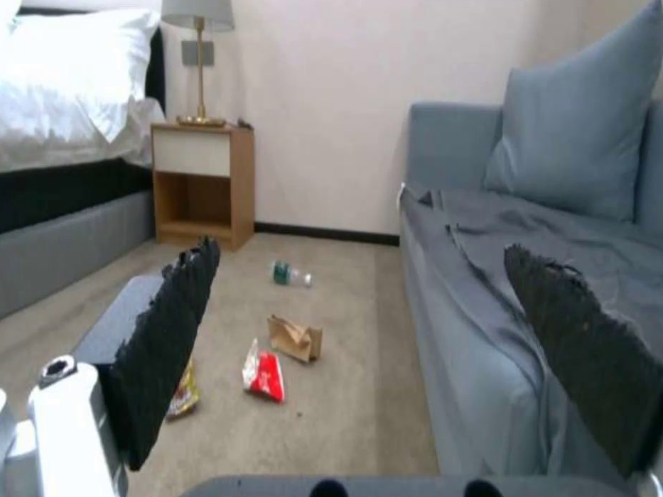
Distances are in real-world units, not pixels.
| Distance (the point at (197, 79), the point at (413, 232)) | 1.5 m |
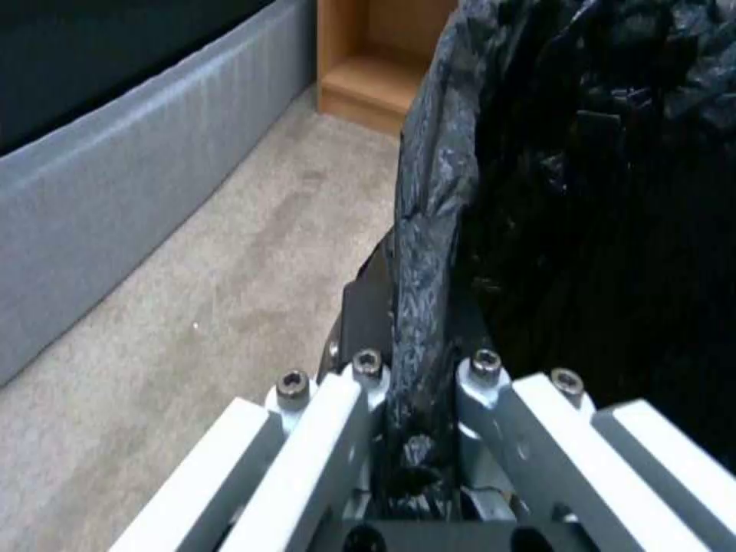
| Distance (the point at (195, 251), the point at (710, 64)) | 0.7 m |
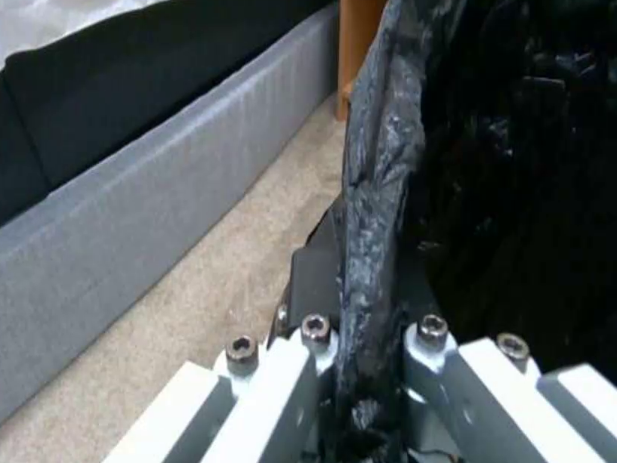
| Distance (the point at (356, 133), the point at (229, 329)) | 0.5 m |
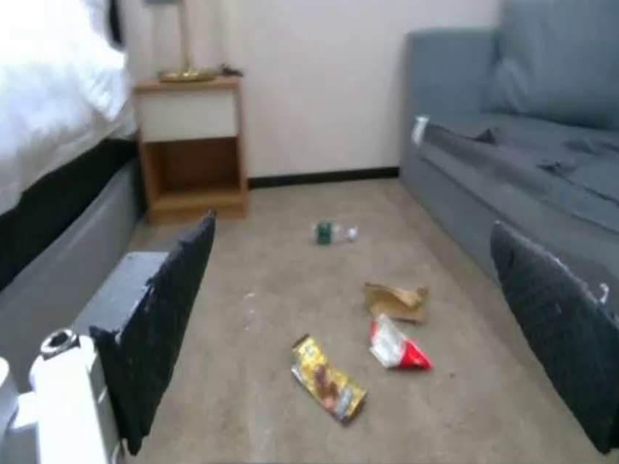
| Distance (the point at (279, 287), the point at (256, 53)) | 1.0 m |
